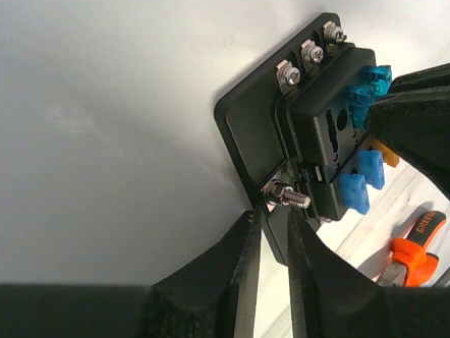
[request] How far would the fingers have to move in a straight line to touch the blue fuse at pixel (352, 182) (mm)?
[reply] approx 38mm
